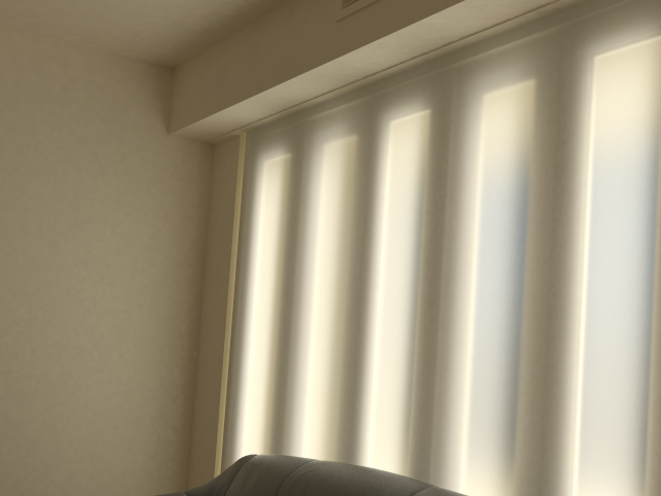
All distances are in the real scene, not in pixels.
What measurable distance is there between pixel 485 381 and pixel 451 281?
0.43m

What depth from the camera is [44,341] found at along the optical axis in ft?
16.0

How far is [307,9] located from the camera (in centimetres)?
418

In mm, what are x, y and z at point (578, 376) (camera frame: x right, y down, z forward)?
(794, 413, 2979)

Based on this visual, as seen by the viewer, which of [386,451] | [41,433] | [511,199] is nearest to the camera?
[511,199]

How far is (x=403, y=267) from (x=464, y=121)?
634mm

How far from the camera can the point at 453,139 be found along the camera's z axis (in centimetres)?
365

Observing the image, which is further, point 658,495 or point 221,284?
point 221,284

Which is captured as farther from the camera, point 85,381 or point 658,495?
point 85,381

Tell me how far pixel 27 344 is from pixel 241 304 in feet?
3.87

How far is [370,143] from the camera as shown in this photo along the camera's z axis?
13.5 feet

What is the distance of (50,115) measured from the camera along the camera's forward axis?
4.99 meters

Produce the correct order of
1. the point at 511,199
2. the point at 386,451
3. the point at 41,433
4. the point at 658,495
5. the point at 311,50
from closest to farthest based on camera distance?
the point at 658,495, the point at 511,199, the point at 386,451, the point at 311,50, the point at 41,433

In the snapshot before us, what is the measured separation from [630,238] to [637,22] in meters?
0.69

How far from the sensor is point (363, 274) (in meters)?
4.03

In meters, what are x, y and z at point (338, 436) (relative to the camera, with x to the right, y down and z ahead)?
(0.04, 0.84, 4.03)

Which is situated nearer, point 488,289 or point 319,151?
point 488,289

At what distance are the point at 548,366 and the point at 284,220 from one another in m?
1.93

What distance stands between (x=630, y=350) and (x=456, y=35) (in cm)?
143

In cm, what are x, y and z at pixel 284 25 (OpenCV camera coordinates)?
(-22, -104, 434)

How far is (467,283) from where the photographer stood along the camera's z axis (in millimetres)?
3474

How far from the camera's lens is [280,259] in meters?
4.66

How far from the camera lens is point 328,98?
4462 mm
